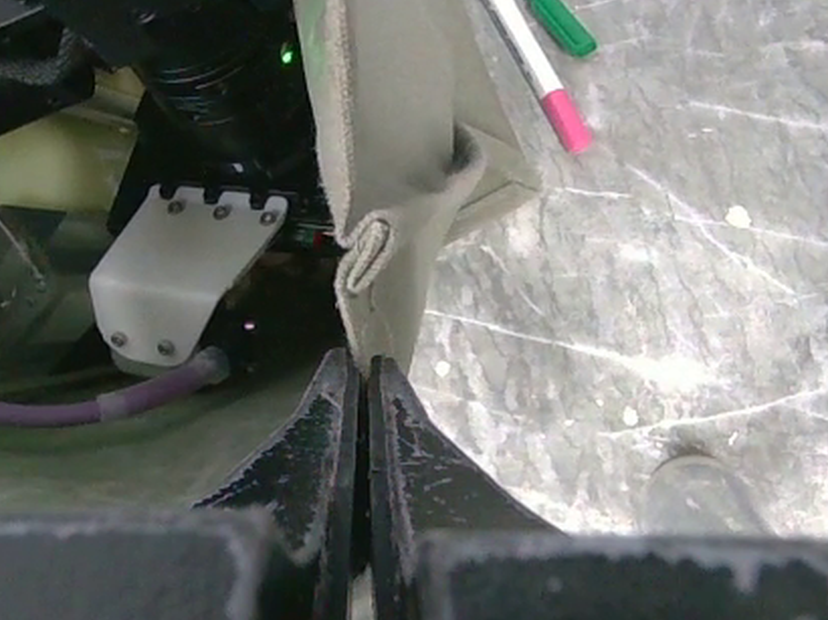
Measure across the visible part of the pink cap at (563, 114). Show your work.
Actual size ≈ 3.1 cm
Edges: (551, 93), (582, 149)
Size in pixels = √((582 - 551)² + (149 - 93)²) = 64 px
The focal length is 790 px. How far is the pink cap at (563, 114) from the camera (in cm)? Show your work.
Distance from the camera = focal length × actual size / size in pixels = 790 × 3.1 / 64 = 38.3 cm
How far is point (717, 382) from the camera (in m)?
0.368
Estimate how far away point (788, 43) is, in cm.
36.0
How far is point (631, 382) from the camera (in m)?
0.380
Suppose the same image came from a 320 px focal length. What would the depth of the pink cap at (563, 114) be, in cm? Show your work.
Distance from the camera = focal length × actual size / size in pixels = 320 × 3.1 / 64 = 15.5 cm
